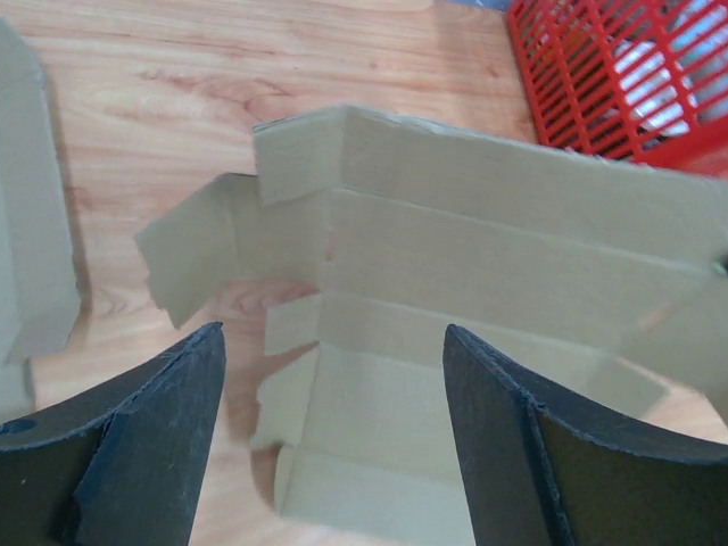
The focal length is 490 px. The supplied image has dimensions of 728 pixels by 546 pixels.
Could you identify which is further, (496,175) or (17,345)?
(17,345)

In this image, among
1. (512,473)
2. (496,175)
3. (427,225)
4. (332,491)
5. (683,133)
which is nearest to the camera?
(512,473)

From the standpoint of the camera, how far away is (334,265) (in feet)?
0.87

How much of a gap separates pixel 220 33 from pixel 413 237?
1.049ft

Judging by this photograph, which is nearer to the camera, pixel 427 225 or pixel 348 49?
pixel 427 225

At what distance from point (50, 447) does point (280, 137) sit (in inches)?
5.95

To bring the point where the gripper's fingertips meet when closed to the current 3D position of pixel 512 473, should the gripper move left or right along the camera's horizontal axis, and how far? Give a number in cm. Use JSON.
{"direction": "right", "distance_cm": 3.7}

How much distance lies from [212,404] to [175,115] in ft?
1.10

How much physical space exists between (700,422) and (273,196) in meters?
0.54

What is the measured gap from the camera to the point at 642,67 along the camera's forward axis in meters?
0.43

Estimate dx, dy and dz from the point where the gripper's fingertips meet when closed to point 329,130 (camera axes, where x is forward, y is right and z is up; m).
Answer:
(0.045, -0.004, 0.075)

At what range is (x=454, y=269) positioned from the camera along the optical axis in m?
0.26

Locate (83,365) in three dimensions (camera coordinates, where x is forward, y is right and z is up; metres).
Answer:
(0.324, -0.192, -0.063)

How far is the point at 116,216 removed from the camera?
35.9cm

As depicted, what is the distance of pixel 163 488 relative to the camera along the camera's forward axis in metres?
0.09

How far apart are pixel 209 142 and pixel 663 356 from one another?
355 millimetres

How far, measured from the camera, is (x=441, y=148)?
199 mm

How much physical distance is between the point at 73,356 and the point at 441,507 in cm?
28.8

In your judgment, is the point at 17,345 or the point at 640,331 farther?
the point at 17,345

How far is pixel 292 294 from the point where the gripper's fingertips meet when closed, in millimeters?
251

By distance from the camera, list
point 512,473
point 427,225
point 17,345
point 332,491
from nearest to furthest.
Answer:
point 512,473, point 427,225, point 17,345, point 332,491

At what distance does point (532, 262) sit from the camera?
0.24m

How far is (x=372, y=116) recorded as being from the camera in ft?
0.63

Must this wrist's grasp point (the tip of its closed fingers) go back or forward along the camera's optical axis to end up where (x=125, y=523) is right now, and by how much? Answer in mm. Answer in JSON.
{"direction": "back", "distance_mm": 72}

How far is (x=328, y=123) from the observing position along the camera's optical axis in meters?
0.19

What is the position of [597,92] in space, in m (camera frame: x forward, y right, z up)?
(0.463, 0.214, 0.166)

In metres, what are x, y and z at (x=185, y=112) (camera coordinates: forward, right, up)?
(0.404, -0.149, 0.135)
